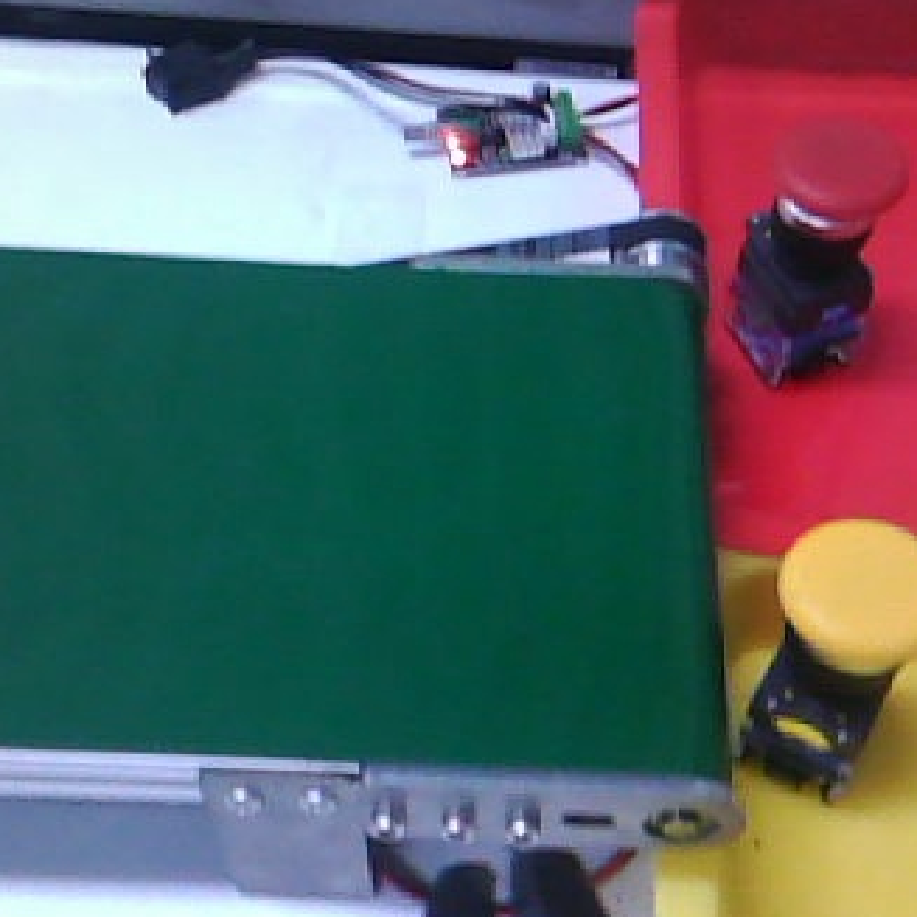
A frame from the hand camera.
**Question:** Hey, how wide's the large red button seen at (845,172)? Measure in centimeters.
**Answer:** Roughly 3.5 cm.

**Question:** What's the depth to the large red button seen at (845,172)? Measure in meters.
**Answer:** I'd say 0.374 m.

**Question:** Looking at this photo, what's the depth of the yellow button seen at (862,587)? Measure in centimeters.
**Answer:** Close to 30.4 cm.

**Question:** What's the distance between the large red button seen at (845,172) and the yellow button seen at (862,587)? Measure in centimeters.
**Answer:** I'd say 13.3 cm.

